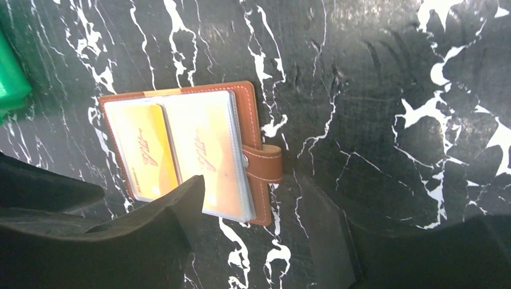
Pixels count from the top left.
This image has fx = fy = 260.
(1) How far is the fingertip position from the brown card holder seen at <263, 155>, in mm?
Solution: 22
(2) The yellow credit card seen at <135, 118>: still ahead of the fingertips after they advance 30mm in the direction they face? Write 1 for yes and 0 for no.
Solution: 1
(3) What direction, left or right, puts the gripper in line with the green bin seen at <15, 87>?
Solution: left
